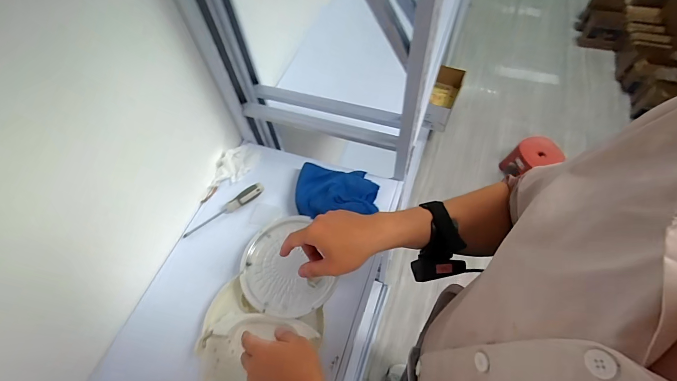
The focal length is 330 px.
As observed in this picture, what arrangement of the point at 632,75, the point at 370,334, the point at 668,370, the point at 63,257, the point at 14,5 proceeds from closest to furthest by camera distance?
the point at 668,370, the point at 14,5, the point at 63,257, the point at 370,334, the point at 632,75

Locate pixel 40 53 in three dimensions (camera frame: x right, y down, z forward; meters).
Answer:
(-0.536, -0.246, 0.588)

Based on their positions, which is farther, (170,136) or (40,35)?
(170,136)

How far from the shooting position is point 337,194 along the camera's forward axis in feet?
2.104

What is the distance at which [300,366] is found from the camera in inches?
15.80

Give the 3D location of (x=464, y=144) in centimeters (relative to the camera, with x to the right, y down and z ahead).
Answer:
(81.5, -29.7, 211.6)

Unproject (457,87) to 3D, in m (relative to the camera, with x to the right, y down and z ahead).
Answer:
(0.716, -0.616, 1.967)

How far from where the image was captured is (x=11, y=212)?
62.6cm

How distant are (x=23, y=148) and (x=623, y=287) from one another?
35.75 inches

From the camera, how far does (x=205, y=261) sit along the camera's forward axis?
661 mm

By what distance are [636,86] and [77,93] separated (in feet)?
9.224

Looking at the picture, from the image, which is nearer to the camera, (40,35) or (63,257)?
(40,35)

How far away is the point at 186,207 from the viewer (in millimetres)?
796

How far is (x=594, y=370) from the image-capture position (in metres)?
0.187

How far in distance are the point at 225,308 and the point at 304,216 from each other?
21.6 cm

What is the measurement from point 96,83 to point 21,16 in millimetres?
137

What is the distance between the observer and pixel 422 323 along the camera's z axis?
1409 millimetres

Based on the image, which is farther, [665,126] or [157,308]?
[157,308]

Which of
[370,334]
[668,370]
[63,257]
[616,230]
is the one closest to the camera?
[668,370]

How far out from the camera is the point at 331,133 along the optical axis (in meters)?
0.699

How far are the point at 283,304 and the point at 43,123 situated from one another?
0.587 metres

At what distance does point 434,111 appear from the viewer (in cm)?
173.7

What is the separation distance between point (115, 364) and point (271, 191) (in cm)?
42.3
